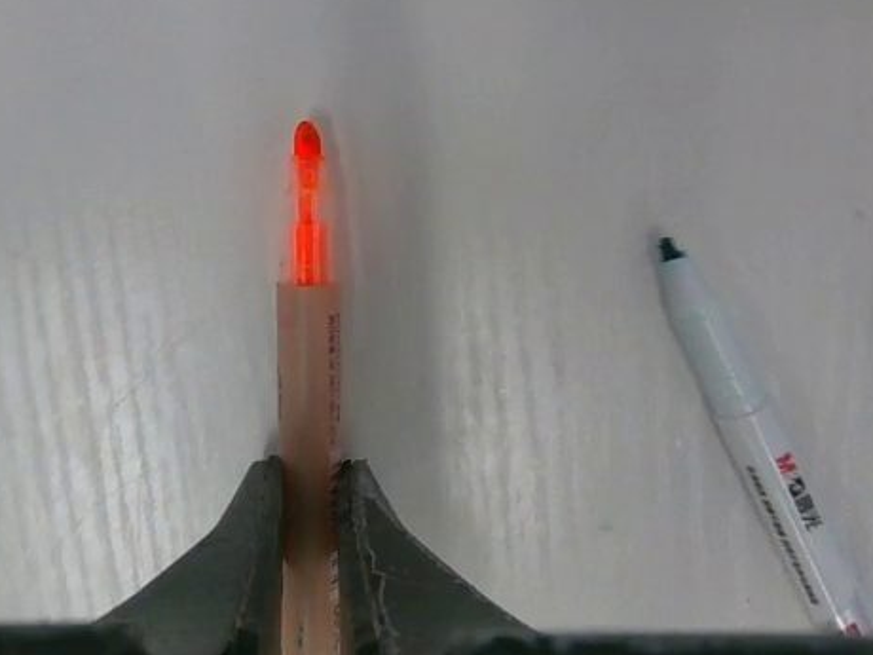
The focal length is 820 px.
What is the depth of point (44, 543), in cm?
15.7
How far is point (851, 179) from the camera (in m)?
0.135
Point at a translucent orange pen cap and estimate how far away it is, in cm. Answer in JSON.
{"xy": [310, 268], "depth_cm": 13.9}
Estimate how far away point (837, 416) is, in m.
0.145
